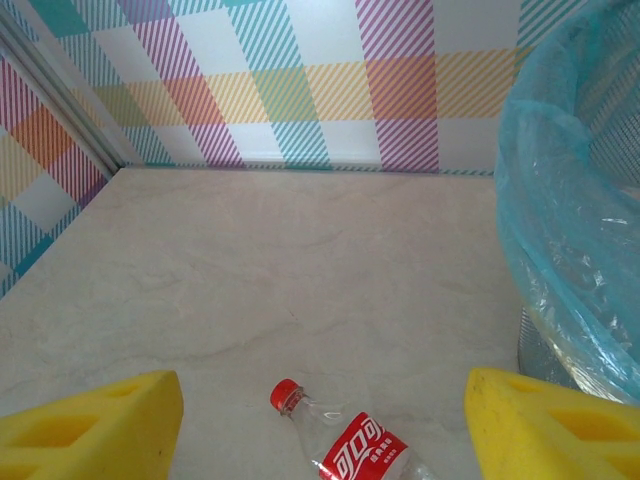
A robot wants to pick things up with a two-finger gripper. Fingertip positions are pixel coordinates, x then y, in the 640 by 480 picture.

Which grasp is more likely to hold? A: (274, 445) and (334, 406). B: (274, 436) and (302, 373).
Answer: B

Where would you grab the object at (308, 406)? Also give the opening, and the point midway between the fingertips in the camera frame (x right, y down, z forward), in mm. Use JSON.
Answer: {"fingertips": [[265, 423], [321, 385]], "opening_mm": 66, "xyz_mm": [-21, 162, 390]}

